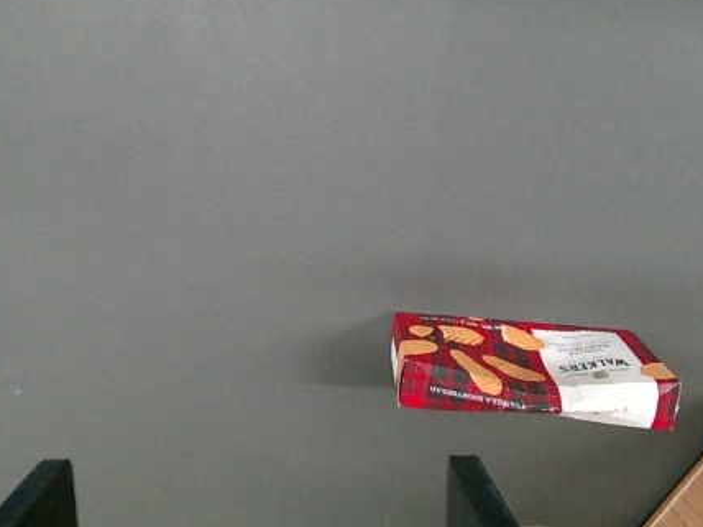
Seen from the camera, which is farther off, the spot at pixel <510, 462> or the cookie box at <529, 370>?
The spot at pixel <510, 462>, I'd say.
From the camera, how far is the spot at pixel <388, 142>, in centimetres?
Approximately 54.7 centimetres.
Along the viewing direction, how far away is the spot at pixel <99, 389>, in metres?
Its depth is about 0.609 metres.
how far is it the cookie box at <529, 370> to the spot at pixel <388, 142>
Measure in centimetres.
They're about 22.1 centimetres apart.
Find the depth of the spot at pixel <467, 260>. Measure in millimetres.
Roughly 573 millimetres.
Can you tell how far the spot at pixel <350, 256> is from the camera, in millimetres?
Somewhere near 573 millimetres.
